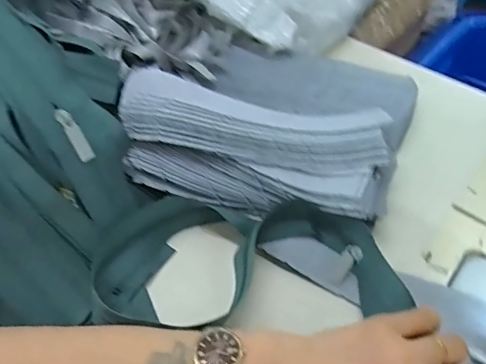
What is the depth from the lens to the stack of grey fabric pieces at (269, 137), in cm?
37.6
